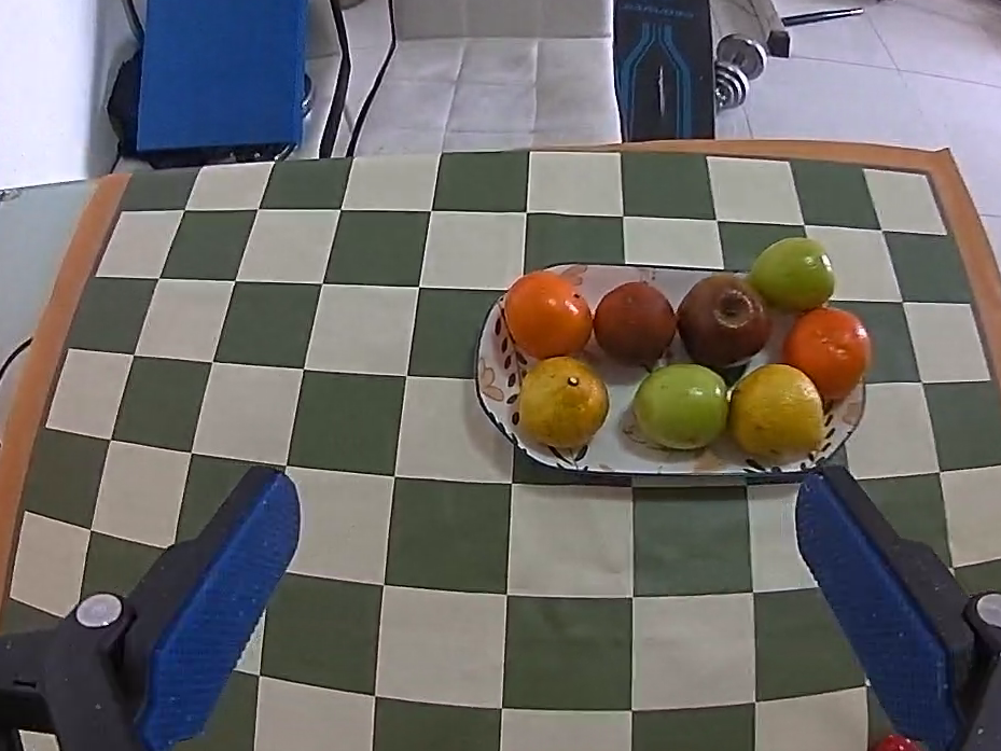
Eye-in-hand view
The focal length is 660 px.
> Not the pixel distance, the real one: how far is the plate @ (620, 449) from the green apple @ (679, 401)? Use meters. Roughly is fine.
around 0.06m
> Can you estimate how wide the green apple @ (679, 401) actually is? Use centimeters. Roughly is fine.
around 6cm
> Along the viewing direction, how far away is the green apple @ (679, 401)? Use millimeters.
around 398mm
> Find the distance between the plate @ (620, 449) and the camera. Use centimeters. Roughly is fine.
around 42cm
